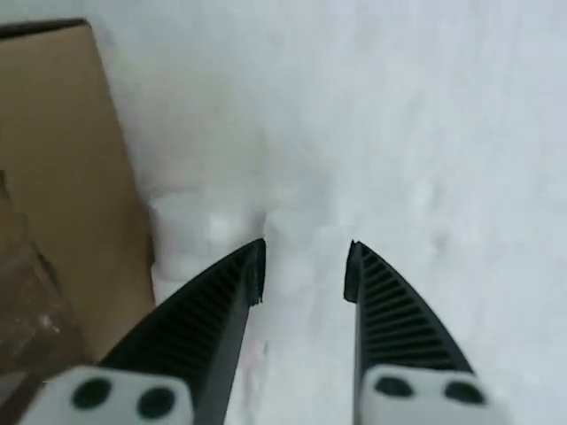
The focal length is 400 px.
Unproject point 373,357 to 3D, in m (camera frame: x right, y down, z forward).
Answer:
(0.018, 0.032, 0.089)

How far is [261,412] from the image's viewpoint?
7.17 inches

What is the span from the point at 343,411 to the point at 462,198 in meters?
0.11

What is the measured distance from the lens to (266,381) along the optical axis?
174 millimetres

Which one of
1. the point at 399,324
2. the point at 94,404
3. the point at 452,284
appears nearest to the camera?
the point at 94,404

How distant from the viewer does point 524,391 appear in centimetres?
16.2

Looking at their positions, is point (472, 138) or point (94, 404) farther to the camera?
point (472, 138)

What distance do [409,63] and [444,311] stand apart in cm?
8.8

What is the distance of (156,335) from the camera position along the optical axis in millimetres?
95

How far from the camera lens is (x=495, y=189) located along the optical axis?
0.12m

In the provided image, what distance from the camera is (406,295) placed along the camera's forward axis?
0.11 m

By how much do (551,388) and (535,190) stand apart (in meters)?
0.09

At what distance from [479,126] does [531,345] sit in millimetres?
90

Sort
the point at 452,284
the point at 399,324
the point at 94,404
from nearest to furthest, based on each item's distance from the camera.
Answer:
the point at 94,404
the point at 399,324
the point at 452,284

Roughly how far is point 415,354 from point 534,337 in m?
0.09

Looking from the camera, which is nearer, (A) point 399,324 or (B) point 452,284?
(A) point 399,324

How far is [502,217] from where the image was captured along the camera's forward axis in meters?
0.13

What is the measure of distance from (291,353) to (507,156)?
0.11 metres

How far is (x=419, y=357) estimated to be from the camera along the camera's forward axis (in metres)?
0.09

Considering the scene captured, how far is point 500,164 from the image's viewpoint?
118 millimetres

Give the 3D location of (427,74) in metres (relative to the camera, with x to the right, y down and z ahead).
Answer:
(0.037, -0.038, 0.111)

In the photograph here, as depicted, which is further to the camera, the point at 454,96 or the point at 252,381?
the point at 252,381

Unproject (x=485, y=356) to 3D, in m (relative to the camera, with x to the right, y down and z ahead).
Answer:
(0.074, 0.055, 0.154)
